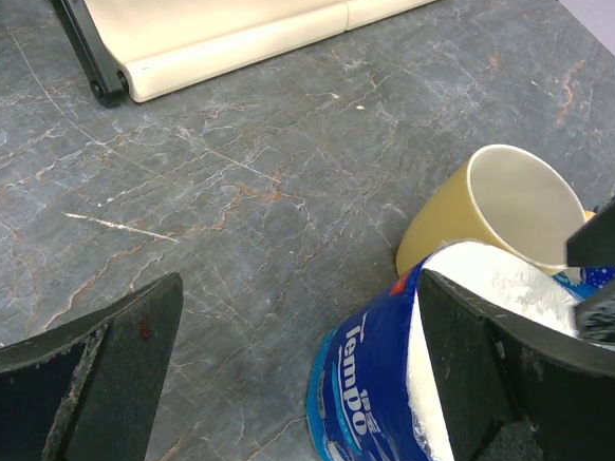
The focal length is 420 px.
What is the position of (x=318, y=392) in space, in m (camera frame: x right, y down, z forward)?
(0.006, 0.087, 0.221)

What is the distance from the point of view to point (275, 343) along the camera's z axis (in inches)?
9.92

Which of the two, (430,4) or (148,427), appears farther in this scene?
(430,4)

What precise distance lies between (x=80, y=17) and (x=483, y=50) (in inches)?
17.21

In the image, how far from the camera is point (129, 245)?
251 millimetres

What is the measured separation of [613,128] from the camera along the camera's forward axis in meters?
0.512

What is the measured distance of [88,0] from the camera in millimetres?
298

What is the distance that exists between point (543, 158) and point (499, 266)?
12.08 inches

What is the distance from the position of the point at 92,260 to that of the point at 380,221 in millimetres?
203

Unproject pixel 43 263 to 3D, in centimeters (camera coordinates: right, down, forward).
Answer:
(-14.9, 1.9, 23.1)

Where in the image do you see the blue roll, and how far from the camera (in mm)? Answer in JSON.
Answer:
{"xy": [377, 392], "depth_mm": 161}

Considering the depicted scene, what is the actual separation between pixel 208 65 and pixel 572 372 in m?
0.322

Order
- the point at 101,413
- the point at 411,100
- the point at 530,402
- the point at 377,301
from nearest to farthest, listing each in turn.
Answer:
the point at 530,402 < the point at 101,413 < the point at 377,301 < the point at 411,100

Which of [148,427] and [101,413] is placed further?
[148,427]

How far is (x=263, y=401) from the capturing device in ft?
0.769

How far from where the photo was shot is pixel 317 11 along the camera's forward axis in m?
0.379

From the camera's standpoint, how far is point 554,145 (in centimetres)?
45.1

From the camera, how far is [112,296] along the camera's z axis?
0.234m
